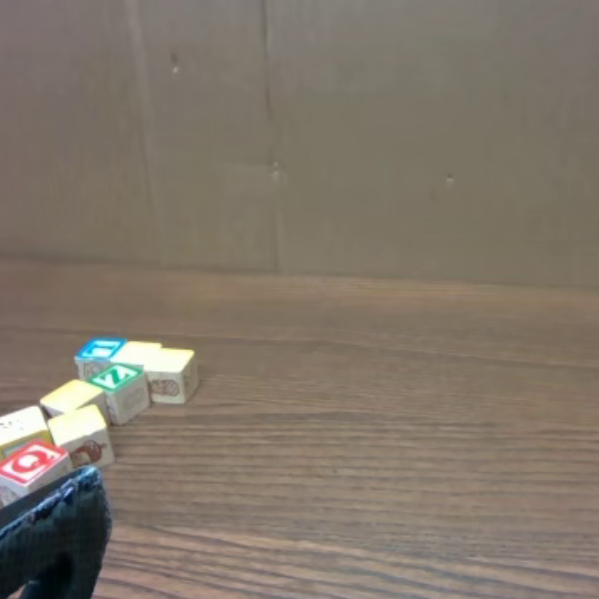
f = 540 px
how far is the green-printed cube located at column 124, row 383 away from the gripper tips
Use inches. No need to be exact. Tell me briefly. 14 inches from the fingertips.
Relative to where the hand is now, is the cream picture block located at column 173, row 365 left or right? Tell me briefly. Looks like left.
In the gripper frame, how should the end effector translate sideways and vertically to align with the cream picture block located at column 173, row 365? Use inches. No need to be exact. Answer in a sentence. In gripper coordinates, pointing the fingers straight at the cream picture block located at column 173, row 365 calls for a shift of 6 inches left and 6 inches down.
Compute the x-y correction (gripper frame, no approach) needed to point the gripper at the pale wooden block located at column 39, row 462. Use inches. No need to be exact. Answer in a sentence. In gripper coordinates, pointing the fingers straight at the pale wooden block located at column 39, row 462 calls for a shift of 8 inches left and 6 inches down.
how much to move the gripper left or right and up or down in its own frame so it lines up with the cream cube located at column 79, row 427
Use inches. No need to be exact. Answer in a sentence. The sideways and vertical offset from the gripper's axis to the cream cube located at column 79, row 427 is 7 inches left and 6 inches down.
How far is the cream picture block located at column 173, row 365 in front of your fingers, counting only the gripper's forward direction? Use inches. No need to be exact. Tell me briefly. 11 inches more.
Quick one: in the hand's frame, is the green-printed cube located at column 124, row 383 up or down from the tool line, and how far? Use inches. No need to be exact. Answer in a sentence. The gripper's vertical error to the green-printed cube located at column 124, row 383, expressed in its own frame, is 6 inches down.
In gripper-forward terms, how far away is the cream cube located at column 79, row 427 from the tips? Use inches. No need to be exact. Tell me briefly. Roughly 8 inches ahead of the tips.
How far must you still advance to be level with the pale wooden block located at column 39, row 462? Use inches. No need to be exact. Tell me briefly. 7 inches forward.
